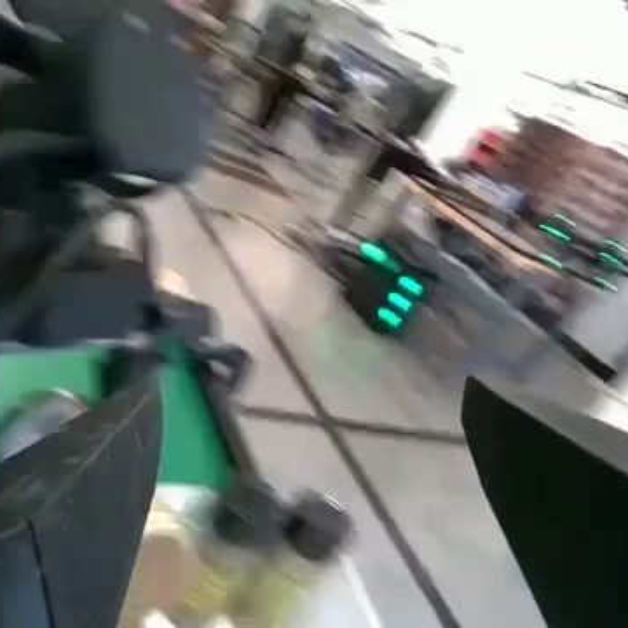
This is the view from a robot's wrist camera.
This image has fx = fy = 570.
[INFO] the lid at column 318, row 522 width, estimated: 4 centimeters
